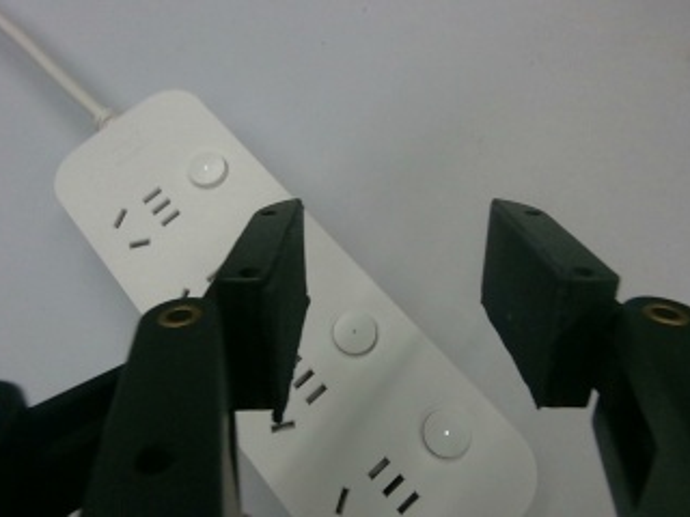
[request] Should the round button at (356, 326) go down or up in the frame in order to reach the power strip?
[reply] Down.
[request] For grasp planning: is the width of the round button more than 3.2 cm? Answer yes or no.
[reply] No.
